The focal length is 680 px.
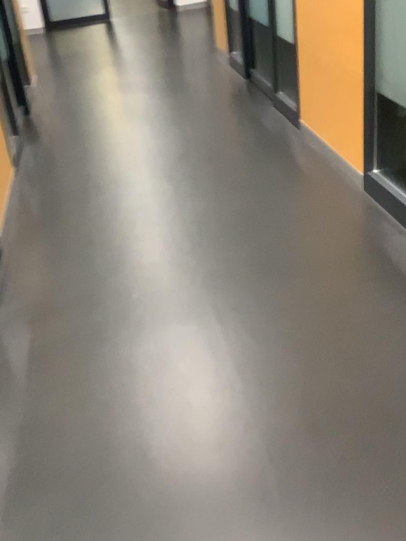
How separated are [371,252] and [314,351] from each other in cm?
71

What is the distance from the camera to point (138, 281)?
2.85 metres

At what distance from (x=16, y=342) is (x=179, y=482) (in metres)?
0.99

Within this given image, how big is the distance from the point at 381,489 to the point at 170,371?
0.80 metres

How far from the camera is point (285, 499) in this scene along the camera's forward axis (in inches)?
70.0

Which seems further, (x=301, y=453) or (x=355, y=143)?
(x=355, y=143)

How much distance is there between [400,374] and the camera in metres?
2.16

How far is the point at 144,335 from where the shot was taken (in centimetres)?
250

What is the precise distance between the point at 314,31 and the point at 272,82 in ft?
4.32

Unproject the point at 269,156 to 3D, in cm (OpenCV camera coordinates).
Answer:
(39, -66, 398)

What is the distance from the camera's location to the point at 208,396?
2.17 m

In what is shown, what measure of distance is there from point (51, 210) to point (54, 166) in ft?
2.32

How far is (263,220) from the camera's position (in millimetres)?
3228

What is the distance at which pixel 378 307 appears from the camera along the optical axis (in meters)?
2.49

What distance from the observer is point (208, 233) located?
317cm

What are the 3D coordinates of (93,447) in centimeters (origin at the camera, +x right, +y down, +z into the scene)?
(-32, 52, 202)

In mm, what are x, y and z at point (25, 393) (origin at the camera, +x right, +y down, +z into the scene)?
(-591, 411, 2278)

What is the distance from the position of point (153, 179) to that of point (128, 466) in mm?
2204

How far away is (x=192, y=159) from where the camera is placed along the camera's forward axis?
406 cm
